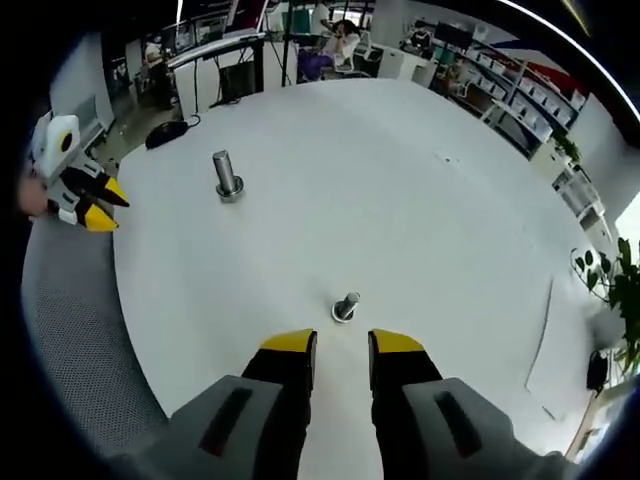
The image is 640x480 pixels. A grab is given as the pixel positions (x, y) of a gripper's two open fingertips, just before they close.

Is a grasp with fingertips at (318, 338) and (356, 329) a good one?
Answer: No

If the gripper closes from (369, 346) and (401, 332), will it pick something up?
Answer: No

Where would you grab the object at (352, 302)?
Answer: [[342, 327], [345, 291]]

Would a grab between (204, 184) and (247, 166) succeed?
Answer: Yes

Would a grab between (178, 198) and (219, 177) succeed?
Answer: No

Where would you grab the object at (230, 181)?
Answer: [[205, 181], [247, 168]]

